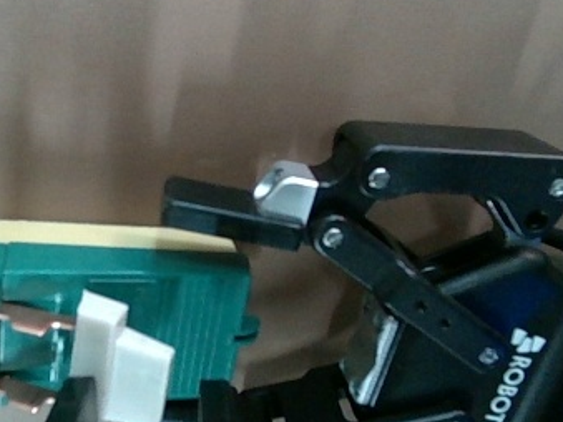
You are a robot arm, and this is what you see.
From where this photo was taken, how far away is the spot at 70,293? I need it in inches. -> 6.4 in
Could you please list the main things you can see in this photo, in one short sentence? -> I can see a black robotic gripper, a green plastic object with a pale yellow edge, white block-like pieces and some copper-coloured metal parts.
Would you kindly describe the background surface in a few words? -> A plain, brownish, slightly shiny surface.
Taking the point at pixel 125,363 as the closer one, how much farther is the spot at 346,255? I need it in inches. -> 0.9 in
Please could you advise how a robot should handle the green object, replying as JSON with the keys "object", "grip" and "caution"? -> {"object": "green plastic object", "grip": "hold it gently but firmly by its solid outer edges", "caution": "avoid pressing on the copper-coloured metal parts beside it"}
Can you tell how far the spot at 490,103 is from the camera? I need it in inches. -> 8.6 in
